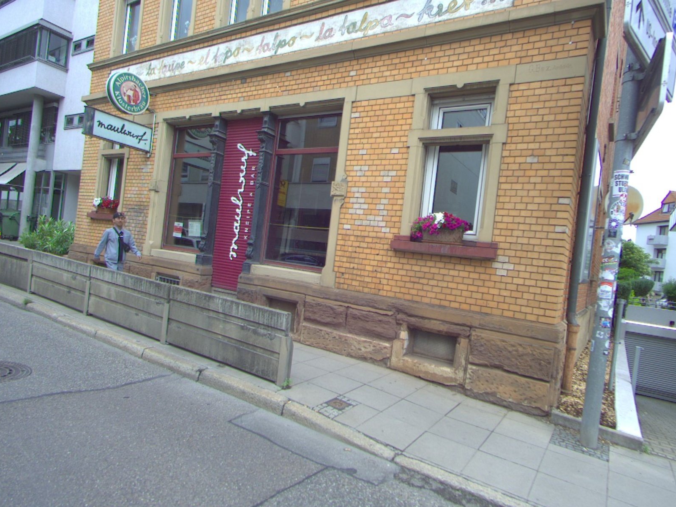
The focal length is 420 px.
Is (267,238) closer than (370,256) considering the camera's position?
No

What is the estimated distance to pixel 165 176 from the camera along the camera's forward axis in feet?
30.1

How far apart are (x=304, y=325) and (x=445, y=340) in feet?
7.23

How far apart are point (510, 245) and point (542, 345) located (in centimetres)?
117

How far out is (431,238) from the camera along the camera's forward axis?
541cm

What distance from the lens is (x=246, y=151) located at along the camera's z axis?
26.1 feet

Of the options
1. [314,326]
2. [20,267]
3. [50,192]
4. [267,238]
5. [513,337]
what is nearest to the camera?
[513,337]

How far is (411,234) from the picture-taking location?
18.4 ft

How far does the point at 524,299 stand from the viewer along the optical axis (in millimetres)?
4768

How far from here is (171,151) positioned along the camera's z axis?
9229 millimetres

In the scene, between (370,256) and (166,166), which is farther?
(166,166)

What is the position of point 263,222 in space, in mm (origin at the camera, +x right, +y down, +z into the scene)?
(-1302, -525, 7482)

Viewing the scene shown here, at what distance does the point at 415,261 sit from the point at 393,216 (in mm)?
711

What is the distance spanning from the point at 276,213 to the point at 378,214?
96.5 inches

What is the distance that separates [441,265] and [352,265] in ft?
4.59

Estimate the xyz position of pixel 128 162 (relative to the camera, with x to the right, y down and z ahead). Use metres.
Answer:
(-4.71, -1.96, 9.76)

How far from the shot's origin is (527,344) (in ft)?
15.1

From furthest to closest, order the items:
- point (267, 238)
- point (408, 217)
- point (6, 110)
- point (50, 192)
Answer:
point (6, 110)
point (50, 192)
point (267, 238)
point (408, 217)

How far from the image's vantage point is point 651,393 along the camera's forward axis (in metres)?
15.4

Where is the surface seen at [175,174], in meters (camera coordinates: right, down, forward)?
(-3.52, -1.65, 9.33)

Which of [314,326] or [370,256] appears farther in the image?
[314,326]

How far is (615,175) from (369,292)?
3.30 m

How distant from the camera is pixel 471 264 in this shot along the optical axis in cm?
516
